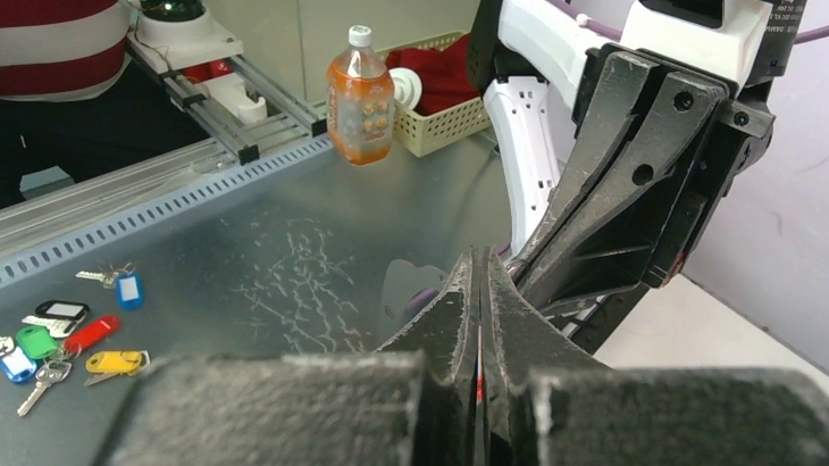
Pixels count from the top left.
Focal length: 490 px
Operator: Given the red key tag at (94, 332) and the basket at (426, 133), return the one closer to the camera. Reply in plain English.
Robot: Between the red key tag at (94, 332) and the basket at (426, 133), the one closer to the camera is the red key tag.
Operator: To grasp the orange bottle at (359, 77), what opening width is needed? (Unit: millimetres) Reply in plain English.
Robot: Edge to edge, the orange bottle at (359, 77) spans 92 millimetres.
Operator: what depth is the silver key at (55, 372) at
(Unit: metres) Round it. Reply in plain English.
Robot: The distance between the lens and the silver key at (55, 372) is 0.47 metres.
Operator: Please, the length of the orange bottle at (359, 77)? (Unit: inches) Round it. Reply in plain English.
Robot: A ruler laid along the orange bottle at (359, 77) would read about 8 inches.
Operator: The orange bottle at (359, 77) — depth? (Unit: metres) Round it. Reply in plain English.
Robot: The orange bottle at (359, 77) sits 0.66 metres from the camera.
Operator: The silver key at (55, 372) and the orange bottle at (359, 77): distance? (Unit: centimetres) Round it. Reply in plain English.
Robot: The 3D distance between the silver key at (55, 372) and the orange bottle at (359, 77) comes to 46 centimetres.
